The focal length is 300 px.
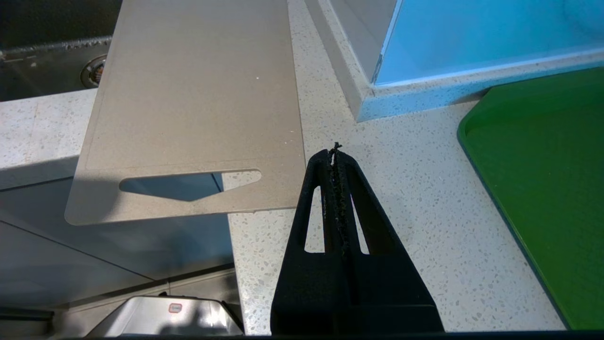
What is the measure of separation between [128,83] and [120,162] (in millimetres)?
113

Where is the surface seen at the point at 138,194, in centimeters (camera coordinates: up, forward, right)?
(-2.3, 30.5, -16.6)

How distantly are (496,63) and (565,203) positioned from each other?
175 mm

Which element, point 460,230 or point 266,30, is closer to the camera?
point 460,230

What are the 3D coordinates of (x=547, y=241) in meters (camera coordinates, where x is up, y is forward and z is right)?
(-0.071, 0.304, 0.249)

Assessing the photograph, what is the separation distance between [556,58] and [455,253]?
11.44 inches

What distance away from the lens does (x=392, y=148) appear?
0.35 metres

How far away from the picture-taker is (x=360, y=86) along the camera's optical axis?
0.34 metres

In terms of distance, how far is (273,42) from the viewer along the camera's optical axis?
1.382 feet

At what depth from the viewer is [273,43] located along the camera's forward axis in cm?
42.0

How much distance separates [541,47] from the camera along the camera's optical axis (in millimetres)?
351

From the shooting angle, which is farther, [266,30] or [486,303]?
[266,30]

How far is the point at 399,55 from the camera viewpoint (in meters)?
0.31

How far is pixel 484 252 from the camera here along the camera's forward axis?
0.30 meters

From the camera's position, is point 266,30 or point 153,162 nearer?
point 153,162

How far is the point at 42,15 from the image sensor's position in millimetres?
659

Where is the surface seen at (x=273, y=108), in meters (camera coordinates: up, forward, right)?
(0.075, 0.366, -0.034)

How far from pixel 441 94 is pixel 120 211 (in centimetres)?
37.4

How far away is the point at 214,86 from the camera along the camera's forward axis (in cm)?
37.8

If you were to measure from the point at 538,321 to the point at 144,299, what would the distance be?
0.82m

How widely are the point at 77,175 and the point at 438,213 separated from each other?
1.236ft
